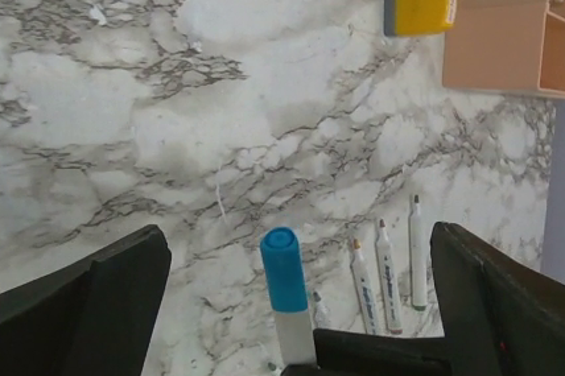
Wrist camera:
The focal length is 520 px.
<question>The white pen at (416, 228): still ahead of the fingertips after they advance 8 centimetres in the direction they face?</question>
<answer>Yes.</answer>
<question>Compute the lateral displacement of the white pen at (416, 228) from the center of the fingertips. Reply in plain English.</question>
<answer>The off-center distance of the white pen at (416, 228) from the gripper centerline is 9.4 centimetres right.</answer>
